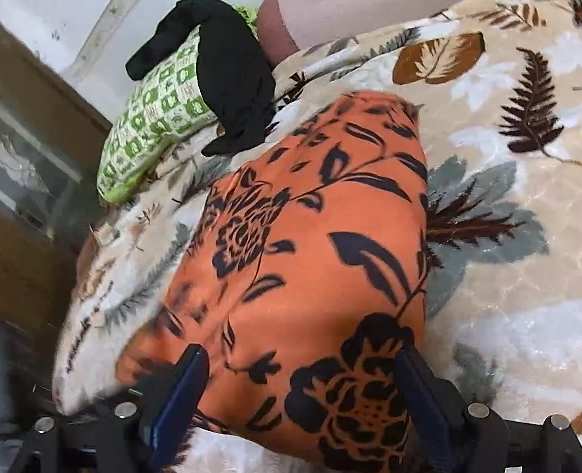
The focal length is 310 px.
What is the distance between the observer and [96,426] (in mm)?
60

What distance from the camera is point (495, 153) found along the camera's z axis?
208 millimetres

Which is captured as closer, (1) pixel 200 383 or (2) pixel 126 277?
(1) pixel 200 383

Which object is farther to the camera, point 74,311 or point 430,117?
point 74,311

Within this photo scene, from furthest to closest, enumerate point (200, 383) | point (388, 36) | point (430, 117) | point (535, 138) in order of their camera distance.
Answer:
point (388, 36) > point (430, 117) > point (535, 138) > point (200, 383)

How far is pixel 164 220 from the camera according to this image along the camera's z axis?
486 millimetres

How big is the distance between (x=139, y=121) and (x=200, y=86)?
16.5cm

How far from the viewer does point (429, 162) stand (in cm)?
24.4

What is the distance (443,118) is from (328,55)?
30.6 cm

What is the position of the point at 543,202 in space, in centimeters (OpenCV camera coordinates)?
(17.7, -2.9, 16.2)

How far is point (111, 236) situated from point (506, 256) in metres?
0.736

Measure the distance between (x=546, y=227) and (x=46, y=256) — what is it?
1.272 m

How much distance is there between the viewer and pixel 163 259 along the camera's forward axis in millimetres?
396

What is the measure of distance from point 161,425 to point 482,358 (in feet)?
0.515

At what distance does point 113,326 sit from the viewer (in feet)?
1.269

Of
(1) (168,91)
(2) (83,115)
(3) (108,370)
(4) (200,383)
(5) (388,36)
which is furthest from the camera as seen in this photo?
(2) (83,115)

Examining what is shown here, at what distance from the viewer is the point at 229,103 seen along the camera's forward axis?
1.633 feet

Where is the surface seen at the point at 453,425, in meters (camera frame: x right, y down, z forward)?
(0.044, 0.050, 0.063)

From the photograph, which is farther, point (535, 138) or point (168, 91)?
point (168, 91)

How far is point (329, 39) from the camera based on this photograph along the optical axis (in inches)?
19.62

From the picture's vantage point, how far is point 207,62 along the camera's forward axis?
0.496m

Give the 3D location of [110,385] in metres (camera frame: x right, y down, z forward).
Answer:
(-0.233, 0.185, 0.310)

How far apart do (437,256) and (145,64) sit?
0.737 metres
